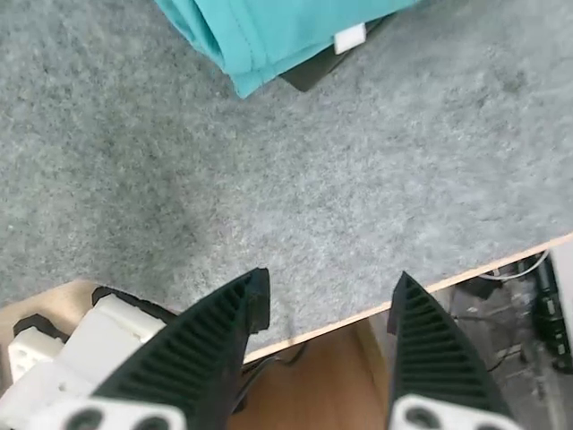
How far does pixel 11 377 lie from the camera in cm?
26.5

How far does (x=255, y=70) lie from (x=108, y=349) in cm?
15.3

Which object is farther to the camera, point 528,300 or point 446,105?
point 528,300

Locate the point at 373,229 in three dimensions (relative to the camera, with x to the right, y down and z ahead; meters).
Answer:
(0.047, 0.008, 0.241)

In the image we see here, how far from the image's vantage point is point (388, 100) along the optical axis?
0.703 feet

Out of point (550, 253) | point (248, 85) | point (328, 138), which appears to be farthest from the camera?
point (550, 253)

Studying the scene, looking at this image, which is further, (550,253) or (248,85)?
(550,253)

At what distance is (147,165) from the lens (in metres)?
0.218

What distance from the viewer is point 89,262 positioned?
23.1 centimetres

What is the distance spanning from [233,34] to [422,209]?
14.7cm

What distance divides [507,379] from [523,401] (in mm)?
117

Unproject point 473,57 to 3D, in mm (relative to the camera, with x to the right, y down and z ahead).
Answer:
(92, -81, 209)

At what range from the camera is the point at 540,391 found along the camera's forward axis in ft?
4.030

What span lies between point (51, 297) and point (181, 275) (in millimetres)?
83

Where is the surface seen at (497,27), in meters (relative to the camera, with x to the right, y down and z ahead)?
(0.102, -0.095, 0.204)

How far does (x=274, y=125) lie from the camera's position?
215 mm

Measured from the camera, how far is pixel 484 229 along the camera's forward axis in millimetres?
245

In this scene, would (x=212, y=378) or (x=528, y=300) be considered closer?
(x=212, y=378)

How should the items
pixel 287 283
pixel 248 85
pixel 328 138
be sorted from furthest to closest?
pixel 287 283 > pixel 328 138 > pixel 248 85

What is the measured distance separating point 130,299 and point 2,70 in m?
0.137

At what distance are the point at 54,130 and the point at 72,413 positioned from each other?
0.585ft

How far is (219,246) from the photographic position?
0.776ft

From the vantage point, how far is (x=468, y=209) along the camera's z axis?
9.44 inches
